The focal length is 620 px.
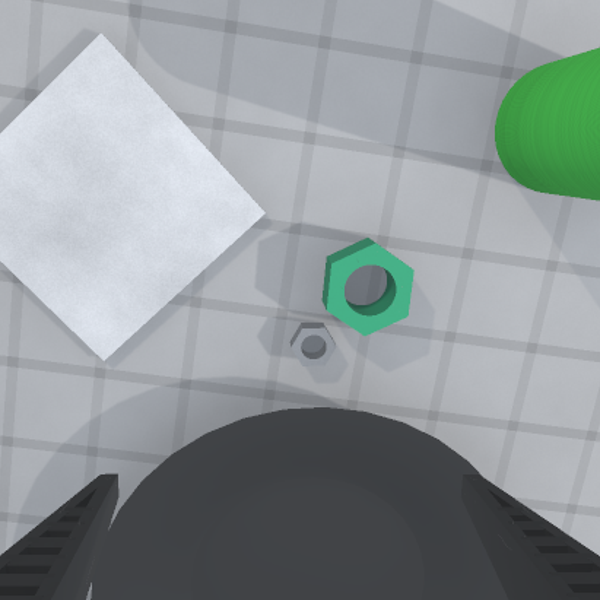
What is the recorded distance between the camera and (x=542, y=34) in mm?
240

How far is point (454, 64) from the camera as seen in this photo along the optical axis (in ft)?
0.787

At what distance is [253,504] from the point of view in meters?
0.273

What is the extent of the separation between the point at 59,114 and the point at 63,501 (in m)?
0.164

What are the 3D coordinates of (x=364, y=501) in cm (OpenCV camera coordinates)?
(2.8, 8.8, 27.6)

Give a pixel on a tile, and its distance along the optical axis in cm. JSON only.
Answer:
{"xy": [101, 199], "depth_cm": 23.8}

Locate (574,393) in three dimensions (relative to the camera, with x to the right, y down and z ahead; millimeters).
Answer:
(119, 40, 276)

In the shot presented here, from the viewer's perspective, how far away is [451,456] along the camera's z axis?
10.01 inches

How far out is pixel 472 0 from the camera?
9.25 inches

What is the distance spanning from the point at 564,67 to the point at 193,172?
135 mm

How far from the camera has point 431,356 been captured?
0.876 ft

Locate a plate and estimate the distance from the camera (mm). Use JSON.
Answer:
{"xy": [302, 565], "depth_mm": 281}

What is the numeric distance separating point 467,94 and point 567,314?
0.332 feet

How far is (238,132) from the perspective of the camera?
0.240 metres

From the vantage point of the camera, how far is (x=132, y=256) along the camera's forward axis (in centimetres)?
24.4

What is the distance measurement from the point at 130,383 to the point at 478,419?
0.150 metres

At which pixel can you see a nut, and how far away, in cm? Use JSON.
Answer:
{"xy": [378, 308], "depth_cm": 24.9}
